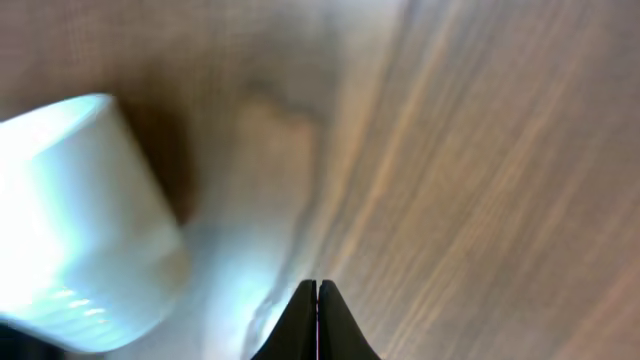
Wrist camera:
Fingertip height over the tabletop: 8 cm
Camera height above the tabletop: 15 cm
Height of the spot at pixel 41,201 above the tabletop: 5 cm
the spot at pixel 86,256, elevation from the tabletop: 5 cm
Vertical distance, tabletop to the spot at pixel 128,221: 4 cm
